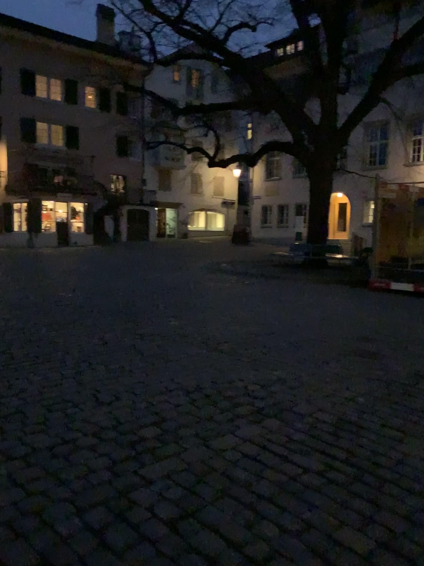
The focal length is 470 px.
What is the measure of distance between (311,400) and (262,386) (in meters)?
0.44

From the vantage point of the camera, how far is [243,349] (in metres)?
4.96

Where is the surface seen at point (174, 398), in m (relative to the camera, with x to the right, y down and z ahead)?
(-0.28, 0.93, 3.61)

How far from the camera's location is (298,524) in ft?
7.00

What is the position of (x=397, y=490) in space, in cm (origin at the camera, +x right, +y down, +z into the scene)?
(97, 112, 244)

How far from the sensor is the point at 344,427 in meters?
3.18

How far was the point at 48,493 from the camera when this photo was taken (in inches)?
91.6

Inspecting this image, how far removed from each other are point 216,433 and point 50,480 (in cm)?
105

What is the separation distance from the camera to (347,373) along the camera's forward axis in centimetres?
429

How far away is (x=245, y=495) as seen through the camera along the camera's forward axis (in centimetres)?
235

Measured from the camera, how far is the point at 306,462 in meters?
2.69

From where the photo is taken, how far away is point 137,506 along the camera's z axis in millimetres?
2242

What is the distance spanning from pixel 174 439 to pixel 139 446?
0.75ft

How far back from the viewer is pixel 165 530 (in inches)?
81.5

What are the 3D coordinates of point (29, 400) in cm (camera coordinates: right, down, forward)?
(-135, 91, 345)
